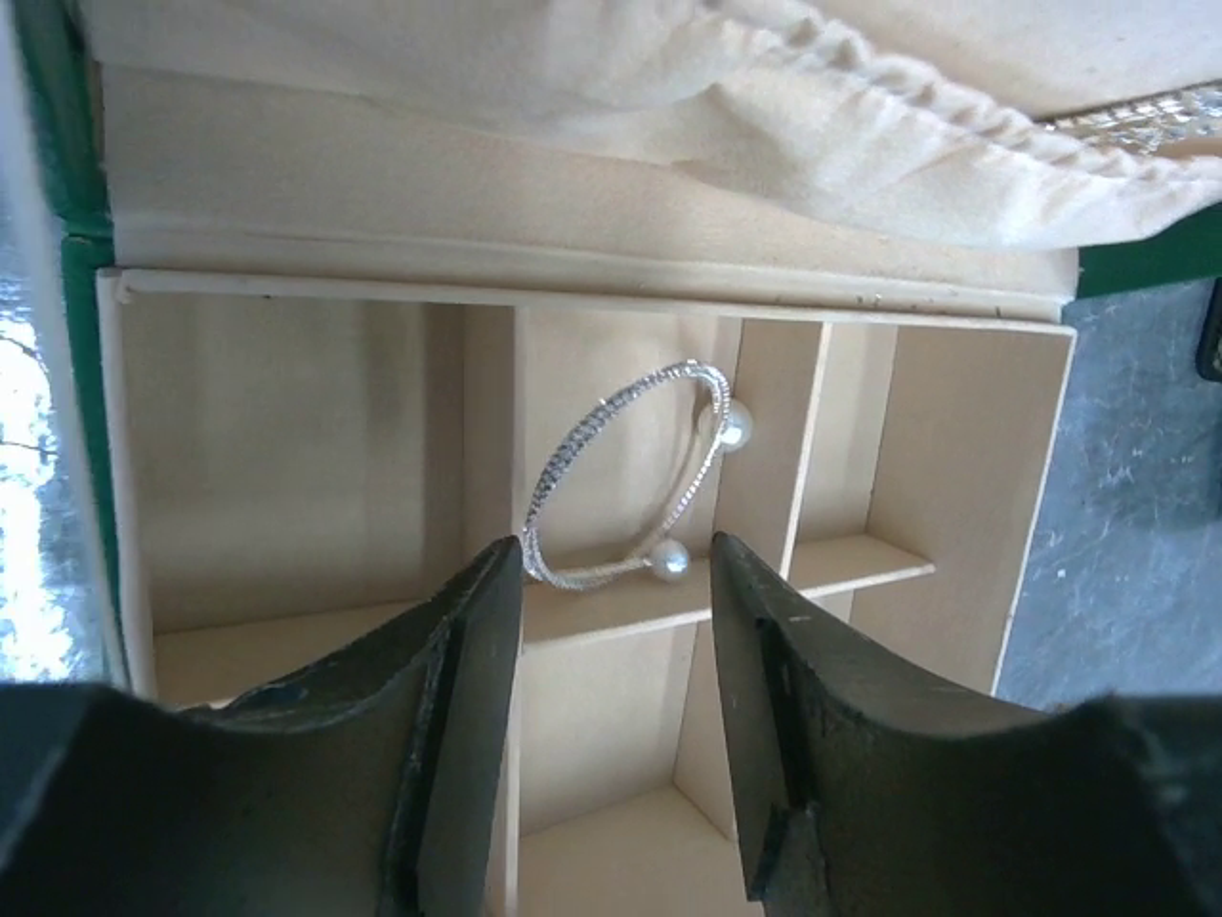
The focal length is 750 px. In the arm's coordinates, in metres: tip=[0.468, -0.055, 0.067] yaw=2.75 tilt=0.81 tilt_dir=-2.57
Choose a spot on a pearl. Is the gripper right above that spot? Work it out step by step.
Pearl: at (669, 558)
Going straight down, the gripper lands at: (525, 499)
Error right in the picture ≈ 0.042 m
Error up in the picture ≈ -0.024 m
Picture right, in the arm's axes = (cos(yaw), sin(yaw)) = (cos(2.75), sin(2.75)) = (-0.924, 0.382)
Picture up, in the arm's axes = (-sin(yaw), cos(yaw)) = (-0.382, -0.924)
Move = error right * picture right + error up * picture up = 0.042 * (-0.924, 0.382) + (-0.024) * (-0.382, -0.924) = (-0.030, 0.038) m
New position = tip + move = (0.468, -0.055) + (-0.030, 0.038) = (0.438, -0.017) m
Length of the move = sqrt((-0.030)^2 + 0.038^2) = 0.048 m
Lined up (within 0.02 m)? 0.048 >= 0.02, so no
